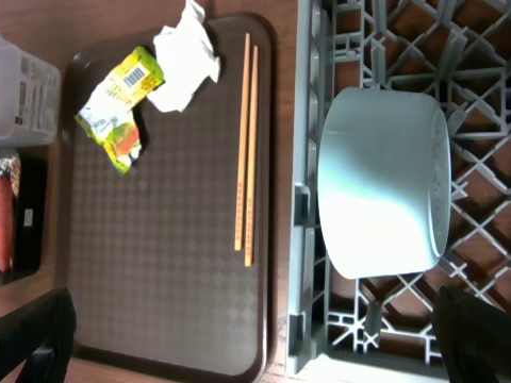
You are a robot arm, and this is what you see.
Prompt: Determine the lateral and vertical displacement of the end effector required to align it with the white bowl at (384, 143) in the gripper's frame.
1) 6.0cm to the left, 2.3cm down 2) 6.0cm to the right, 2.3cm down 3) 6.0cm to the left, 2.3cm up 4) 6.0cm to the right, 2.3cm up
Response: 4

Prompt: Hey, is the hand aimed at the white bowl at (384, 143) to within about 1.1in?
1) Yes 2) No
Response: 2

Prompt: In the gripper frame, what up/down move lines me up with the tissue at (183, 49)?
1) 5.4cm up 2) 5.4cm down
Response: 1

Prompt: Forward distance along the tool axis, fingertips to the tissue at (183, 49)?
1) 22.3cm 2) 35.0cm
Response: 2

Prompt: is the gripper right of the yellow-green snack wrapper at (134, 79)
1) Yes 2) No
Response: 1

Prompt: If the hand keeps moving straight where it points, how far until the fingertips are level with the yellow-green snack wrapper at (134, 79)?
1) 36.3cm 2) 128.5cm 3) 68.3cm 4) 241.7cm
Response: 1

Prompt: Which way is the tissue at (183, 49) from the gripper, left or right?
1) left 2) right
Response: 1

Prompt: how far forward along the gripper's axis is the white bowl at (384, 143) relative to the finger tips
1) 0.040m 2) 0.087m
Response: 2

